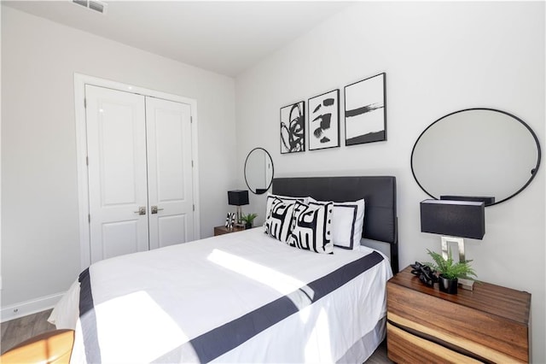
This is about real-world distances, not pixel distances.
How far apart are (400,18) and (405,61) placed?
0.38 metres

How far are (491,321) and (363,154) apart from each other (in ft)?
4.85

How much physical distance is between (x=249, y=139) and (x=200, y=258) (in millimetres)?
2255

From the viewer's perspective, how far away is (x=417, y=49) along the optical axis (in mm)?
1926

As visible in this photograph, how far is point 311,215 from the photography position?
2012 mm

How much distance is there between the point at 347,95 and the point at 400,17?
72 cm

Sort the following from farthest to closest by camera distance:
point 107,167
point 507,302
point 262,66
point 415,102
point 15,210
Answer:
point 262,66
point 107,167
point 15,210
point 415,102
point 507,302

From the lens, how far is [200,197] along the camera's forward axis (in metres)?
3.60

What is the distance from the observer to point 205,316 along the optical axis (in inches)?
40.9

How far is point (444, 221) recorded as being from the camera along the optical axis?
145cm

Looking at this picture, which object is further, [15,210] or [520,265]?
[15,210]

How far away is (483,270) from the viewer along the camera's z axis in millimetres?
1647

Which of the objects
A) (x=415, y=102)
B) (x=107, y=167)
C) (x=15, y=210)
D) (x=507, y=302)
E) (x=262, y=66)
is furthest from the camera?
(x=262, y=66)

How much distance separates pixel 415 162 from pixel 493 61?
0.79 metres

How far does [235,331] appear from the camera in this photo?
983 millimetres

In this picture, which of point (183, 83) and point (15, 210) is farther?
point (183, 83)

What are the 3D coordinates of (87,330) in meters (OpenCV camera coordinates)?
(-0.75, 0.60, 0.98)

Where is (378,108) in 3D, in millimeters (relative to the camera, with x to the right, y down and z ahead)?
(941, -651, 2143)

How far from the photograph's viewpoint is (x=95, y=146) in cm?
277

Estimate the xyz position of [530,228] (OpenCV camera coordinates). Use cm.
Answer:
(159, 29, 148)

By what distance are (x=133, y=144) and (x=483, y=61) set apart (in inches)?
137

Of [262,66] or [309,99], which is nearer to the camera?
[309,99]

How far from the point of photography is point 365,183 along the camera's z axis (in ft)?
6.95
